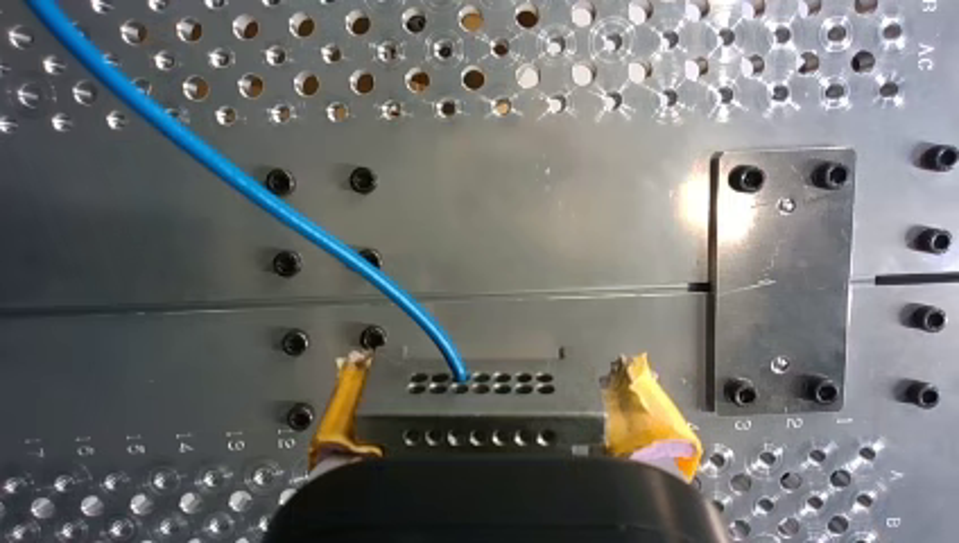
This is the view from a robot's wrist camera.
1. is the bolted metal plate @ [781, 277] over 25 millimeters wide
yes
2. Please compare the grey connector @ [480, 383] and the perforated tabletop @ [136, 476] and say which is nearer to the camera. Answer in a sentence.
Between the grey connector @ [480, 383] and the perforated tabletop @ [136, 476], the one closer to the camera is the grey connector.
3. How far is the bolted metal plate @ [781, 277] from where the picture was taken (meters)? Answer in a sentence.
Seen from the camera, the bolted metal plate @ [781, 277] lies at a depth of 0.255 meters.
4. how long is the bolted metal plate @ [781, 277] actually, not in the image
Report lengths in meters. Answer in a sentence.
Measured along its longest side, the bolted metal plate @ [781, 277] is about 0.099 meters.
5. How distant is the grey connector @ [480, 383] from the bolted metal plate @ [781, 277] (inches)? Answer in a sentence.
A string stretched from the bolted metal plate @ [781, 277] to the grey connector @ [480, 383] would measure 7.1 inches.
